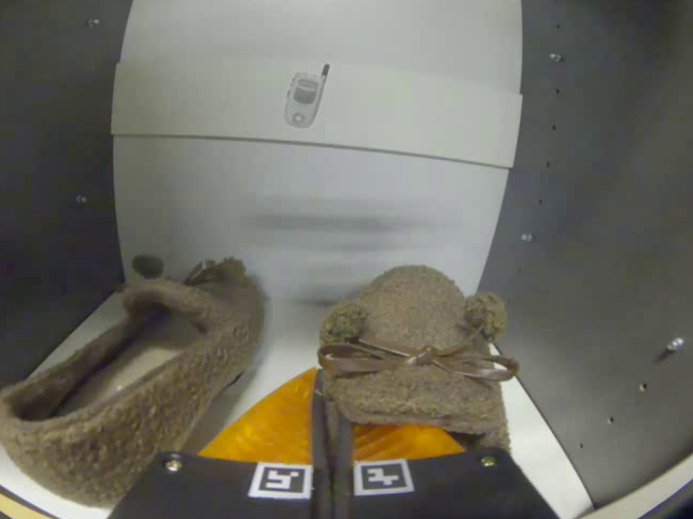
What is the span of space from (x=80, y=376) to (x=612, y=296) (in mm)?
274

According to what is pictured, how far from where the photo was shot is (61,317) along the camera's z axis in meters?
0.190

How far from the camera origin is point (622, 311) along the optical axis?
0.138 metres

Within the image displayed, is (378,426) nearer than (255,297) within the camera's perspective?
Yes

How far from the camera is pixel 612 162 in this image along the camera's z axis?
0.148m

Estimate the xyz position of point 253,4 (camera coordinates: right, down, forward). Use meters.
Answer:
(-0.070, -0.222, 0.194)

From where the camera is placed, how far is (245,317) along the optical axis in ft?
0.654

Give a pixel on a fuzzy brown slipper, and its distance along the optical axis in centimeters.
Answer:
(142, 389), 10.8 centimeters

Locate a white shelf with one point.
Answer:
(314, 112)

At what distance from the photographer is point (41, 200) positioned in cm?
16.1

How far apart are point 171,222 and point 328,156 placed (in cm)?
14.4

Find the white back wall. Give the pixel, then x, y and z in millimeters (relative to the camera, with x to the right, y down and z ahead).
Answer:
(303, 206), at (-33, -46, 268)

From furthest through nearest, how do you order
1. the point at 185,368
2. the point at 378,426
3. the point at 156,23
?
1. the point at 156,23
2. the point at 185,368
3. the point at 378,426

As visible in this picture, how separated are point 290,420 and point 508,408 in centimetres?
16.3

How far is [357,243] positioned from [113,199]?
8.45 inches

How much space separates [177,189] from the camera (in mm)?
254

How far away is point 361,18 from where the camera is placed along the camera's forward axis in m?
0.206

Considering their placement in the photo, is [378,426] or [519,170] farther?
[519,170]

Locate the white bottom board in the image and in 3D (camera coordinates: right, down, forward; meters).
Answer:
(282,357), at (-0.043, 0.078, 0.231)

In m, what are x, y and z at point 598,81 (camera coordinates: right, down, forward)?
(0.156, -0.119, 0.145)

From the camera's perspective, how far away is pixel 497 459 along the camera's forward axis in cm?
6.6
